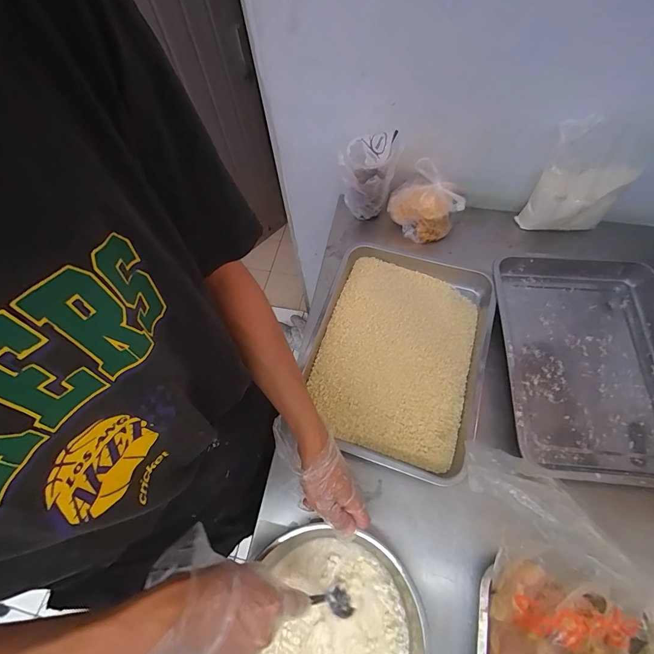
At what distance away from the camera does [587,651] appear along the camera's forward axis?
1.220 ft

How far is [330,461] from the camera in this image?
1.370ft

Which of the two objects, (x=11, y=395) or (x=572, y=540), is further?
(x=572, y=540)

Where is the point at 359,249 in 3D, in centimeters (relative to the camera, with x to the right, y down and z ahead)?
(6.5, -15.3, 67.4)

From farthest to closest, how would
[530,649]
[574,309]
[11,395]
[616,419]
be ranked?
[574,309] > [616,419] > [530,649] > [11,395]

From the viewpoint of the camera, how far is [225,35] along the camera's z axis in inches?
42.41

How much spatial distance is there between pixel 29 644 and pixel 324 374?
16.64 inches

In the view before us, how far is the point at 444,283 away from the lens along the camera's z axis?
667 mm

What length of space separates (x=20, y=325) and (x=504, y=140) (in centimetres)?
78.7

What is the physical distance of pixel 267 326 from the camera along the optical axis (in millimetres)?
406

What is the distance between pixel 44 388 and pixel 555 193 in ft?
2.556

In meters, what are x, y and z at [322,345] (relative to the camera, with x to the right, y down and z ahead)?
(-0.008, 0.033, 0.600)

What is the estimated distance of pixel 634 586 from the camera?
0.374 meters

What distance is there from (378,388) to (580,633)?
360mm

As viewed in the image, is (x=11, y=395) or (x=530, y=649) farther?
(x=530, y=649)

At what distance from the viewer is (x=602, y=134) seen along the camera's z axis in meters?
0.557

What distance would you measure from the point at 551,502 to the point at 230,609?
0.390 metres

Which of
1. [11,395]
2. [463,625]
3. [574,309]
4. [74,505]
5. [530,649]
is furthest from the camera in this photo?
[574,309]

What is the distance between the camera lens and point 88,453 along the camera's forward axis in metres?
0.230

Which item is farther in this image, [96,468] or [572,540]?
[572,540]

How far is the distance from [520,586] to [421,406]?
0.809ft

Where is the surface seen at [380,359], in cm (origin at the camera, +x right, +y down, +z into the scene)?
(9.1, 5.5, 57.8)

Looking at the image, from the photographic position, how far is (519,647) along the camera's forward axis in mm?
400
